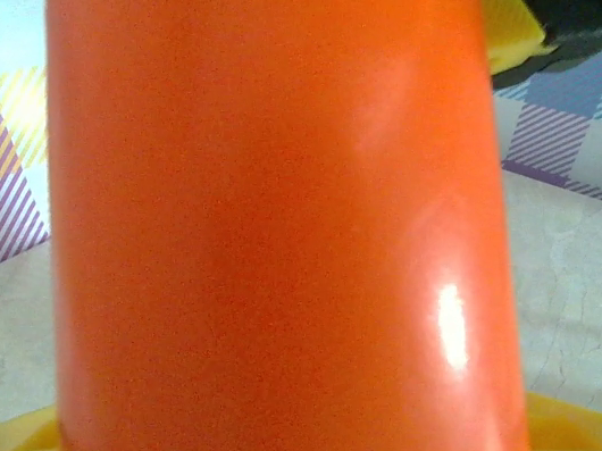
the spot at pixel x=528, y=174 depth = 65.5 centimetres
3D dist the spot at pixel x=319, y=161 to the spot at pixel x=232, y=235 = 1.3 centimetres
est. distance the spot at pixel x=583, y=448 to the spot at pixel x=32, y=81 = 46.8 centimetres
